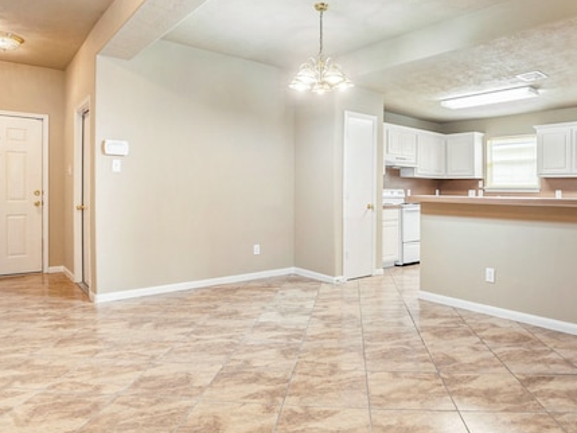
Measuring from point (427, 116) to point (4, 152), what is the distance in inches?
251

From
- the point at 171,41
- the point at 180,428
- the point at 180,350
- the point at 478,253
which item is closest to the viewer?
the point at 180,428

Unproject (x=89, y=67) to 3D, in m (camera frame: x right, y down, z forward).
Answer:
(-2.04, -1.55, 4.67)

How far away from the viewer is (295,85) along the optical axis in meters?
3.95

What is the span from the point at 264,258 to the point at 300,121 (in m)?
1.85

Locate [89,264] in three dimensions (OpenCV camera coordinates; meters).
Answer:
(-2.02, 0.48, 4.72)

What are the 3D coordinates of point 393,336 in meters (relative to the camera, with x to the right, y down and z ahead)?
(0.81, 0.92, 3.34)

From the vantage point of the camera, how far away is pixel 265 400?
2388 mm

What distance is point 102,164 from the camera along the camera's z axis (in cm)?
449

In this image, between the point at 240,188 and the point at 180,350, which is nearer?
the point at 180,350

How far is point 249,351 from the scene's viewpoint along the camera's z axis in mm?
3122

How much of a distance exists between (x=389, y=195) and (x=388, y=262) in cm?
113

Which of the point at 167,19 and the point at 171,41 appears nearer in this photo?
the point at 167,19

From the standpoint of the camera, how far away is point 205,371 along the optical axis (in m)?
2.80

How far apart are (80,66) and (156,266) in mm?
2460

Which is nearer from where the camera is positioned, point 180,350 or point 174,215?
point 180,350

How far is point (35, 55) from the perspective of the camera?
5.50 m

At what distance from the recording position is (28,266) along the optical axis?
20.4 ft

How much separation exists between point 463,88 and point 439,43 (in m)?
1.63

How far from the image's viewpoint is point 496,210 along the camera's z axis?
12.4 feet

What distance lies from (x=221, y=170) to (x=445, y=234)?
8.74 feet

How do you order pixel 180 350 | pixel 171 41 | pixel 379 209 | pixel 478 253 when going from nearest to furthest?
pixel 180 350 < pixel 478 253 < pixel 171 41 < pixel 379 209

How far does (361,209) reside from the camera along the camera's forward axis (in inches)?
216
